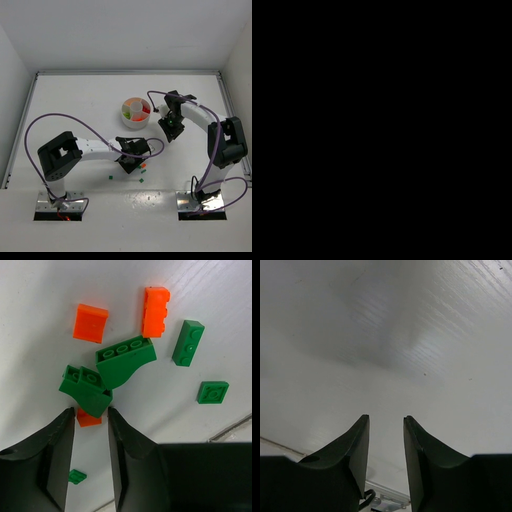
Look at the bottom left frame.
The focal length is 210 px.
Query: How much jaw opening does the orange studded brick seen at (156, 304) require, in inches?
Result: Best guess: 0.5 inches.
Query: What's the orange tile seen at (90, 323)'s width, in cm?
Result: Probably around 1.6 centimetres.
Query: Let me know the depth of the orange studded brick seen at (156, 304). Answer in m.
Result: About 0.101 metres from the camera.
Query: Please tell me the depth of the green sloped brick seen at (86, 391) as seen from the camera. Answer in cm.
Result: About 12.1 centimetres.
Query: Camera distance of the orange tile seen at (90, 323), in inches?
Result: Estimated at 4.2 inches.
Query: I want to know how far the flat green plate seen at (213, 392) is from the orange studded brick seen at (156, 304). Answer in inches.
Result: Approximately 2.9 inches.
